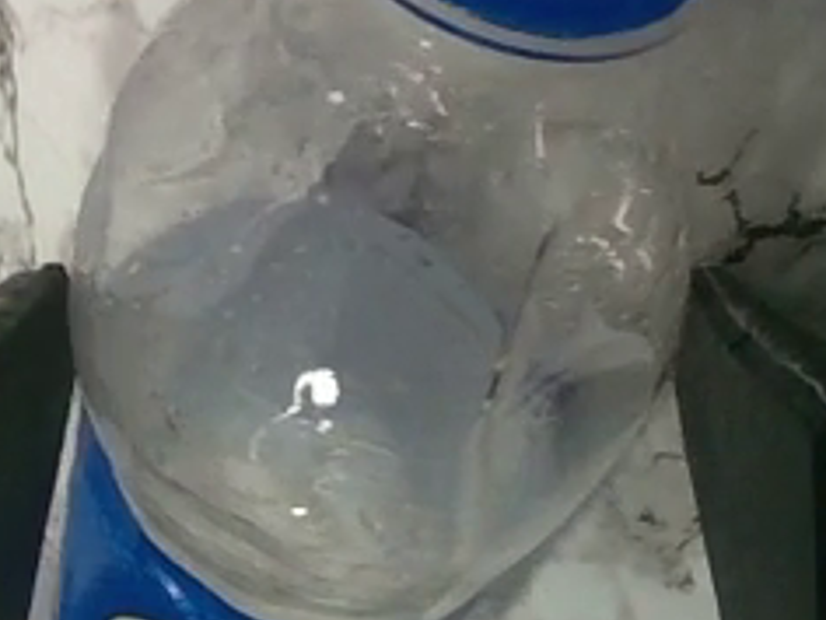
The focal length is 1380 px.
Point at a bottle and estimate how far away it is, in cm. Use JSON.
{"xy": [379, 253], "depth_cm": 11.7}
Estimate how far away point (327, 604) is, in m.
0.13
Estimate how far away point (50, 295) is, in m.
0.14
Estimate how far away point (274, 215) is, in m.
0.12
